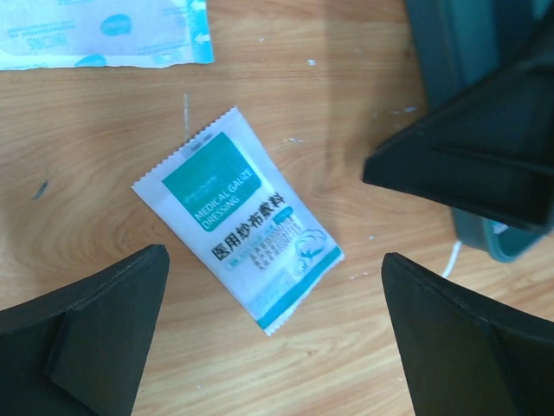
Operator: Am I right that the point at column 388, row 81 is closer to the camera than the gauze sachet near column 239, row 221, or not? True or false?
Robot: false
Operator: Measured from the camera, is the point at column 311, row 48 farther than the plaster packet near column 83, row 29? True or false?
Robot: true
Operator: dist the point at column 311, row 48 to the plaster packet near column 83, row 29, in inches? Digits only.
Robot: 4.0
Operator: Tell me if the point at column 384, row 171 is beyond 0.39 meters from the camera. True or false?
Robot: false
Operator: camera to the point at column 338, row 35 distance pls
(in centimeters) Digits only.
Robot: 19.3
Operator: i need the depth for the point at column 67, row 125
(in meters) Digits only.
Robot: 0.145
